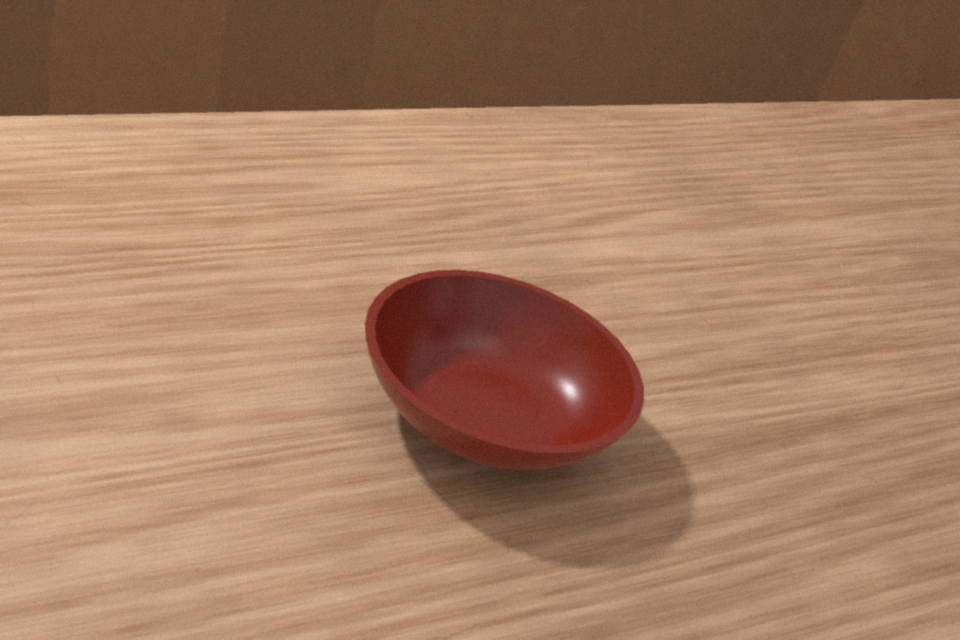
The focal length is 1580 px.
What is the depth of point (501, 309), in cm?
49.3
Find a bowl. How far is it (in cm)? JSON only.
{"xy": [501, 369], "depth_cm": 48.7}
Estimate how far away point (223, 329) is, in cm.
47.1
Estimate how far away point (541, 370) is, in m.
0.489
